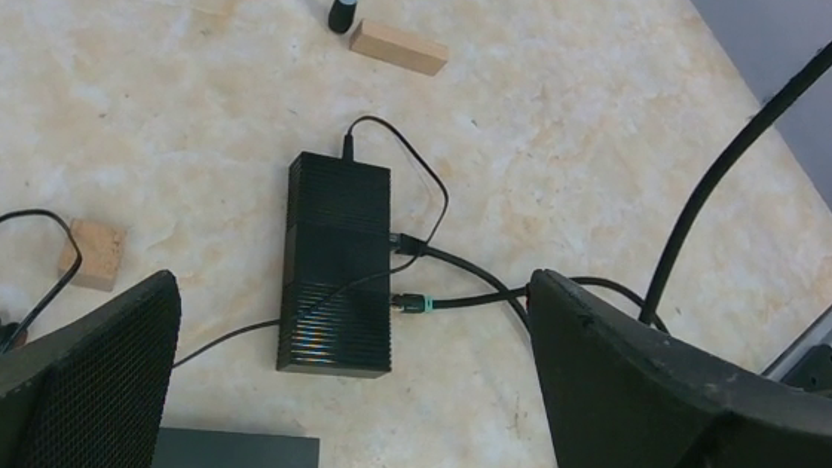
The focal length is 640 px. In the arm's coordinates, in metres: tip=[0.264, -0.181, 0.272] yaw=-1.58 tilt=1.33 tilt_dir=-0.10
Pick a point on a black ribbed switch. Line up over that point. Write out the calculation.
Black ribbed switch: pixel (333, 326)
Where the gripper would land: (190, 416)
Gap right in the picture ≈ 0.076 m
Gap up in the picture ≈ 0.053 m
Picture right, in the arm's axes = (cos(yaw), sin(yaw)) = (cos(-1.58), sin(-1.58)) = (-0.009, -1.000)
Picture up, in the arm's axes = (-sin(yaw), cos(yaw)) = (1.000, -0.009)
Move = gap right · picture right + gap up · picture up = 0.076 · (-0.009, -1.000) + 0.053 · (1.000, -0.009) = (0.052, -0.076) m
Target = tip + move = (0.264, -0.181) + (0.052, -0.076) = (0.316, -0.257) m
Length of the move = √(0.052² + (-0.076)²) = 0.092 m
Already lined up (within 0.02 m)? 0.092 ≥ 0.02, so no
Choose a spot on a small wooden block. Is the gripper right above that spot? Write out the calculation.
Small wooden block: pixel (385, 43)
Where the gripper would land: (190, 416)
Gap right in the picture ≈ 0.111 m
Gap up in the picture ≈ 0.276 m
Picture right, in the arm's axes = (cos(yaw), sin(yaw)) = (cos(-1.58), sin(-1.58)) = (-0.009, -1.000)
Picture up, in the arm's axes = (-sin(yaw), cos(yaw)) = (1.000, -0.009)
Move = gap right · picture right + gap up · picture up = 0.111 · (-0.009, -1.000) + 0.276 · (1.000, -0.009) = (0.275, -0.113) m
Target = tip + move = (0.264, -0.181) + (0.275, -0.113) = (0.539, -0.294) m
Length of the move = √(0.275² + (-0.113)²) = 0.297 m
Lined up (within 0.02 m)? 0.297 ≥ 0.02, so no
